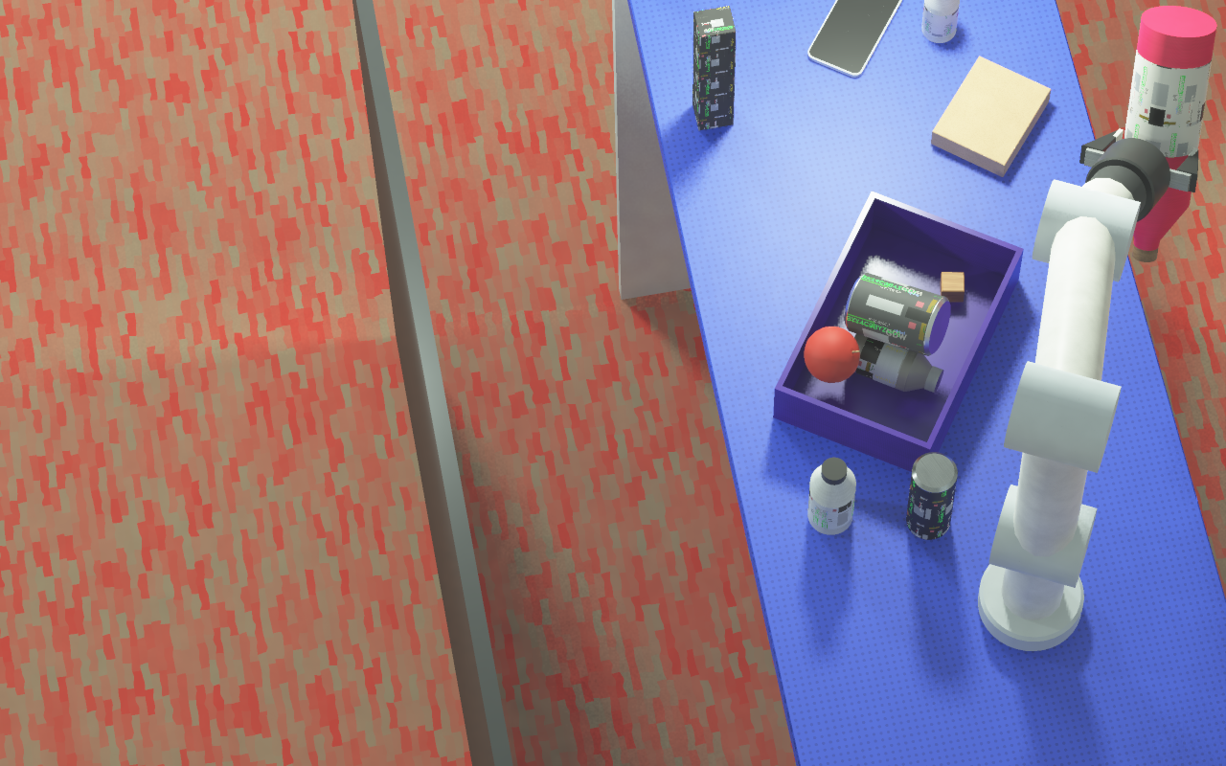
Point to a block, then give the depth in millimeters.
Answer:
[953,286], 4729 millimeters

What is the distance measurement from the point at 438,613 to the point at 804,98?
1.065 meters

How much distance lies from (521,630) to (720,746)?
33.5 centimetres

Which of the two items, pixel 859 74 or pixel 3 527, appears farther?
pixel 3 527

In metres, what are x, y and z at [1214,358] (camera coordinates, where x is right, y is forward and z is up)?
(0.889, 5.719, 0.036)

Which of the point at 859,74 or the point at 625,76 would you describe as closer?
the point at 859,74

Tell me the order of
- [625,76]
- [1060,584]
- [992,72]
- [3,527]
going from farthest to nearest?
[3,527] → [625,76] → [992,72] → [1060,584]

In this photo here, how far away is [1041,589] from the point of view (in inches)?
174.73

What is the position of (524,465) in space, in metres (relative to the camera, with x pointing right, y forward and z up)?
(-0.129, 5.650, -0.121)

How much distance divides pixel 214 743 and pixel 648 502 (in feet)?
2.360

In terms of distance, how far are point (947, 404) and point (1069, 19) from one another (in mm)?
1551

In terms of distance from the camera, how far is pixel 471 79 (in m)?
5.966

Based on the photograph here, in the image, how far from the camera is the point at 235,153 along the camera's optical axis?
19.385ft

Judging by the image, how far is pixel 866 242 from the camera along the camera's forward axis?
15.722 ft

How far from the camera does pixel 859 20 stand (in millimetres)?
4940

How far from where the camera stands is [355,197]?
586.9cm

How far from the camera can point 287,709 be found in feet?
17.955

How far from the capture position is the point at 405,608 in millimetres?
5545
